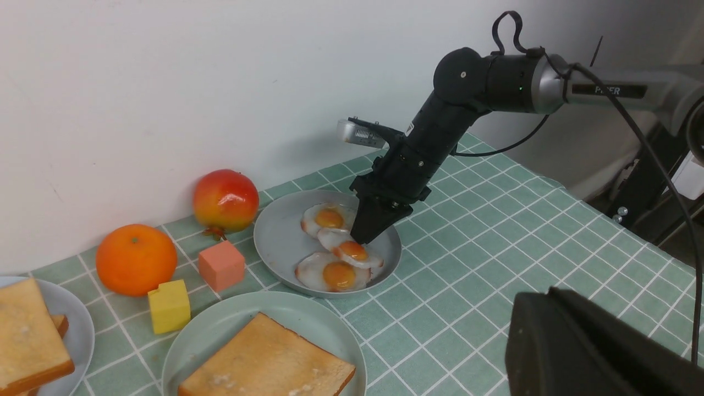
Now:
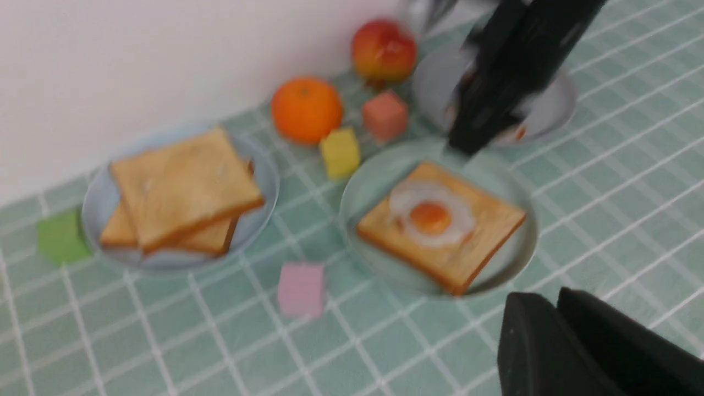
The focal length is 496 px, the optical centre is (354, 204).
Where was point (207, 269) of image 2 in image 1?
out of view
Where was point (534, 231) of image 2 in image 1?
[362, 384]
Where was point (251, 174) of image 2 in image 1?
[61, 333]
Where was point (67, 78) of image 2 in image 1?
out of view
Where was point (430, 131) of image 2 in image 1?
[267, 281]
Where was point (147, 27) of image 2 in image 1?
out of view
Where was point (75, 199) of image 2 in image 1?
out of view
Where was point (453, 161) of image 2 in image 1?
[288, 312]
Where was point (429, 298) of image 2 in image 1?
out of view
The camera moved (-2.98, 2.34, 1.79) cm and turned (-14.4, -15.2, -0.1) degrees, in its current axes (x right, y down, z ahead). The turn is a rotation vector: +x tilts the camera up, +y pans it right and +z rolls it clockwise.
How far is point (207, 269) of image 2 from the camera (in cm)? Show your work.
Same point in image 1: out of view, so can't triangulate
Depth ≈ 43.9 cm
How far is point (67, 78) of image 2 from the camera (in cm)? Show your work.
Same point in image 1: out of view, so can't triangulate
Depth ≈ 44.5 cm
